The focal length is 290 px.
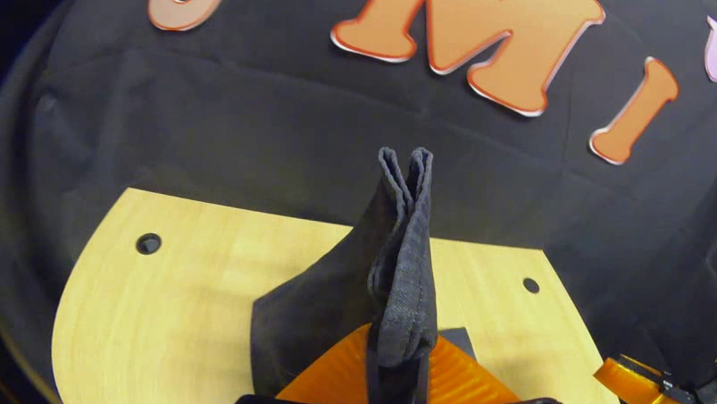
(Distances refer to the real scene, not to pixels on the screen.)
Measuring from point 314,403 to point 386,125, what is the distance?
1.586 ft

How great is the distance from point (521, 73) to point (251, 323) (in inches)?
26.56

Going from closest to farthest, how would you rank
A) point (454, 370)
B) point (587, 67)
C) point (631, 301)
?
point (454, 370), point (587, 67), point (631, 301)

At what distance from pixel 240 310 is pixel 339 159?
1.252 feet

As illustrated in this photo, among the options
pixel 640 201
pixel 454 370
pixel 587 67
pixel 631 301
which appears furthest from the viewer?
pixel 631 301

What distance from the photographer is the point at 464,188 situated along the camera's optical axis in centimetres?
54.7

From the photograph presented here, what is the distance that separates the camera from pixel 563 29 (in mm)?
289

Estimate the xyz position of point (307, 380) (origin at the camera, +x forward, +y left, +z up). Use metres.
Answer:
(0.090, 0.023, -0.078)

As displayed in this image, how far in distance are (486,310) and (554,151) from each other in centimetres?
40.2

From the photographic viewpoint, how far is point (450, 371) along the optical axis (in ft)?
0.301

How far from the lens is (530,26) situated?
0.308 metres

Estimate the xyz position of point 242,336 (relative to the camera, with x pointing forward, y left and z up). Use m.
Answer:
(0.422, 0.213, -0.261)

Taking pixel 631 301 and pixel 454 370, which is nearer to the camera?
pixel 454 370

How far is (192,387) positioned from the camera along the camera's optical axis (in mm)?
299

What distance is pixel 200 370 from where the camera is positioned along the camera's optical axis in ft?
1.093

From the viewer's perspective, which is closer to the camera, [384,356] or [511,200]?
[384,356]

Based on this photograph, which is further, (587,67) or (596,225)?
(596,225)

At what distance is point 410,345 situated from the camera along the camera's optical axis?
0.109 m

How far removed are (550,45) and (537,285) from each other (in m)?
0.687

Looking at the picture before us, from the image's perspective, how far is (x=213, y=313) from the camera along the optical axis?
44.1 centimetres

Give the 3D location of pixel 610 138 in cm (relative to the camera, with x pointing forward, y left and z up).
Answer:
(38.8, -48.8, 15.3)

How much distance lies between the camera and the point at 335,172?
58.0 cm

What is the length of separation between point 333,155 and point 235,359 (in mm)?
462
